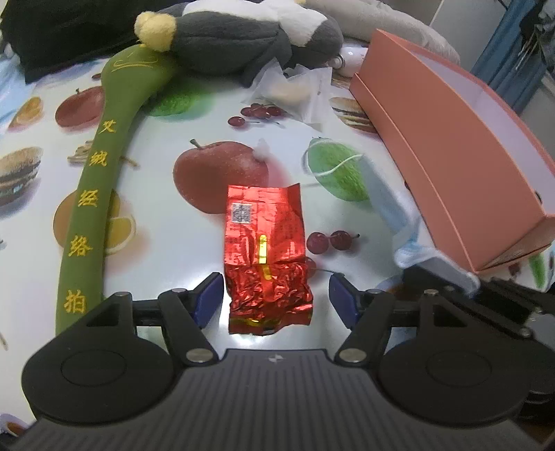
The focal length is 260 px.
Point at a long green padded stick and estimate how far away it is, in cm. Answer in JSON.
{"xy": [94, 194], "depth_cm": 15.1}
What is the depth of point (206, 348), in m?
0.064
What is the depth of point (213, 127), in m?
0.255
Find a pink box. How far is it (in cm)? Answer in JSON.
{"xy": [451, 156], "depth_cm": 20.5}
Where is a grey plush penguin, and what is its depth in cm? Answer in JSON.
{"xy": [243, 38], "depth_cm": 24.8}
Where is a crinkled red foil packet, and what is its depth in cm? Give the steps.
Location: (265, 250)
Endpoints: (261, 187), (272, 333)
Span in the image = √((272 - 261)² + (333 - 187)²) = 146 px
True span ≈ 10.1 cm
Depth = focal length × true span / span in the image = 260 × 10.1 / 146 = 18.0 cm
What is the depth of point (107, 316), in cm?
7.4
